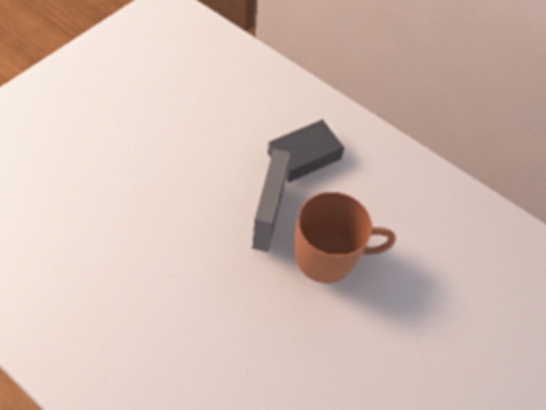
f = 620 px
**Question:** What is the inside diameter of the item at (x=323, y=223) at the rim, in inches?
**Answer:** 3 inches.

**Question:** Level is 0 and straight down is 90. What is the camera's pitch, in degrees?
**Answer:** 58 degrees.

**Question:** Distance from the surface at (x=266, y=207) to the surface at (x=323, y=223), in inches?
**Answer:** 4 inches.

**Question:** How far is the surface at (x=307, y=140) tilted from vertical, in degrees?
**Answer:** 90 degrees.

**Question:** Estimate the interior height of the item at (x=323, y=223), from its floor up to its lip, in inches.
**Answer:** 3 inches.

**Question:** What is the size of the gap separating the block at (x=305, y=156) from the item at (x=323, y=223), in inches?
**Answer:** 3 inches.

